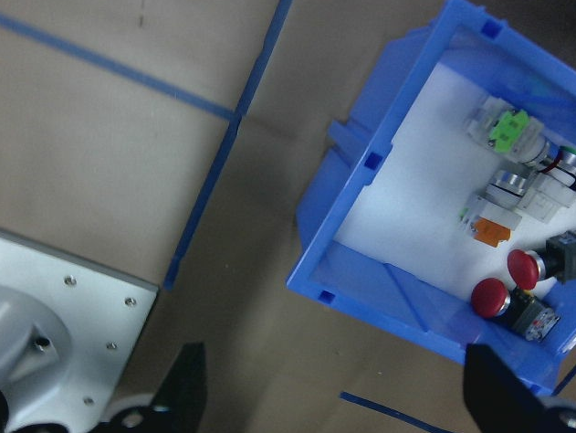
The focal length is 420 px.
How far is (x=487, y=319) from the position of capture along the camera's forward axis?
1.330ft

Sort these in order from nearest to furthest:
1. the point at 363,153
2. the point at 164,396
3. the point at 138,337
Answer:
1. the point at 164,396
2. the point at 363,153
3. the point at 138,337

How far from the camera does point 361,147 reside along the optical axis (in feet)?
0.849

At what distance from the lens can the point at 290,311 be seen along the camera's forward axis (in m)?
0.451

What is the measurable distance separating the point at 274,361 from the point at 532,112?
13.93 inches

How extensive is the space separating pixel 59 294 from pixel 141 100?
8.10 inches

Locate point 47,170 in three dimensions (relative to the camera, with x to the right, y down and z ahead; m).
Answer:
(-0.225, -0.043, 0.397)

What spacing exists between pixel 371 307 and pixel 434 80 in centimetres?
19.9

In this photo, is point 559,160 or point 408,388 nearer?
point 559,160

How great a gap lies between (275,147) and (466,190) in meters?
0.179

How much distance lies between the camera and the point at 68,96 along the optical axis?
373 mm

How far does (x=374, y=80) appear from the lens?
333 mm

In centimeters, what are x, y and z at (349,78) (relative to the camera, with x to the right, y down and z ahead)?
(5.2, -11.9, 36.2)

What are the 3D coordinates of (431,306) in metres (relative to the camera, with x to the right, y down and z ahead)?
(0.120, 0.075, 0.352)

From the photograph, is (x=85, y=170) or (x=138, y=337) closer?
(x=85, y=170)

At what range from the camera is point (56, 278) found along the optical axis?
1.336 feet

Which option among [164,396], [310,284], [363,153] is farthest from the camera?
[310,284]

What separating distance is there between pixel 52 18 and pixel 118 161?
12.6 cm

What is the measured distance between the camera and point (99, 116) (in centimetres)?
38.0

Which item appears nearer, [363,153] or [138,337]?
[363,153]

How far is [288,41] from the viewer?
0.353m

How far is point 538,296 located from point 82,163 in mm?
462

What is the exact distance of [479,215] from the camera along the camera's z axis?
36.6cm
